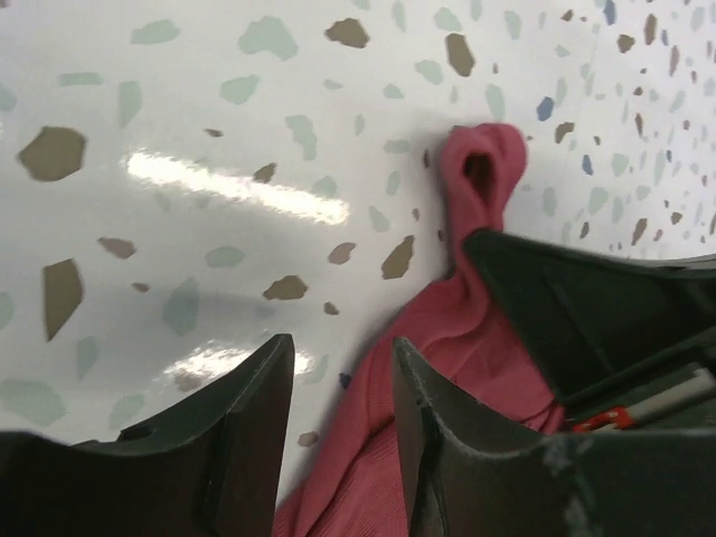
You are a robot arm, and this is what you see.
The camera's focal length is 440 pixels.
Prompt: The distance from the gripper fingertips to the red cloth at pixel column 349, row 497 is what in mm? A rough figure will do.
Response: 105

